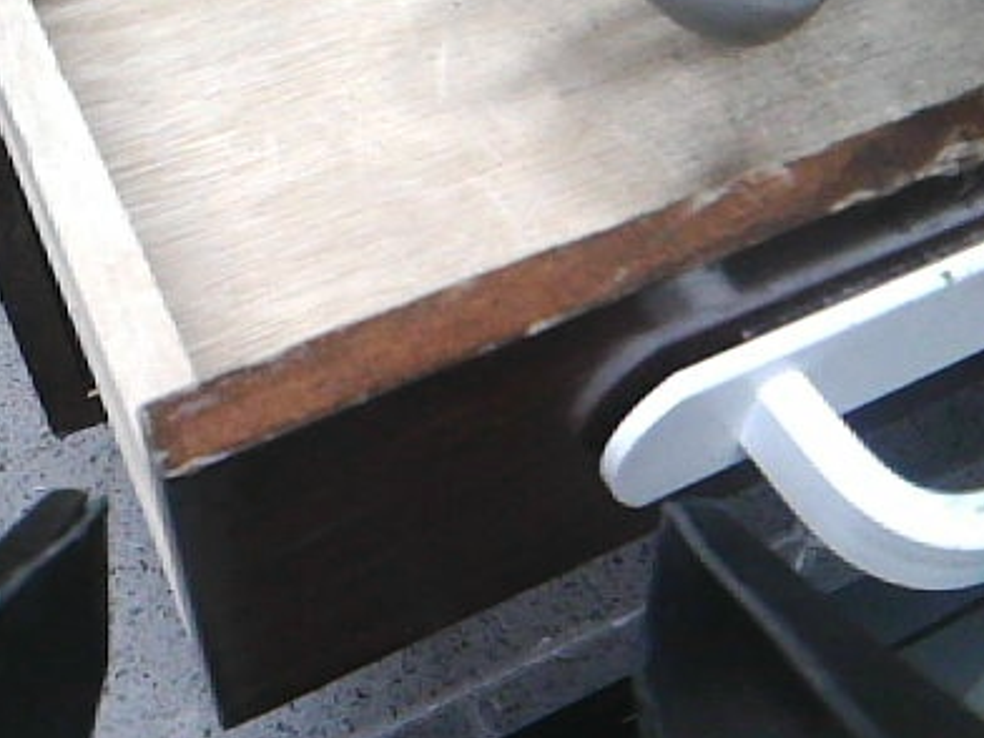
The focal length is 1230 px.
To place the drawer at (x=367, y=156) at the white handle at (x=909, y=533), the robot would have to move it horizontally to the right in the image.
toward the drawer at (x=367, y=156), the camera-relative depth direction for the white handle: farther
